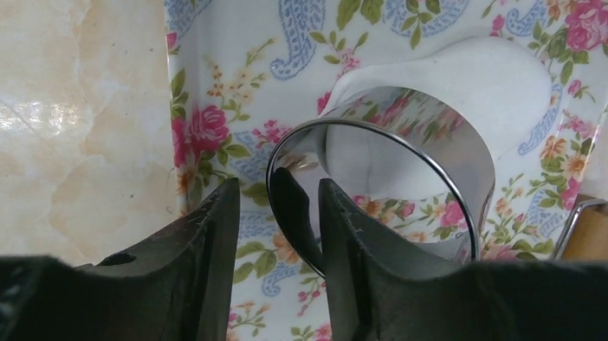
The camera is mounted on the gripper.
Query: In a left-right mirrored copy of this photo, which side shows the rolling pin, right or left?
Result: left
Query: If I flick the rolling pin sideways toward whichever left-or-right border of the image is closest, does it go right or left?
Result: right
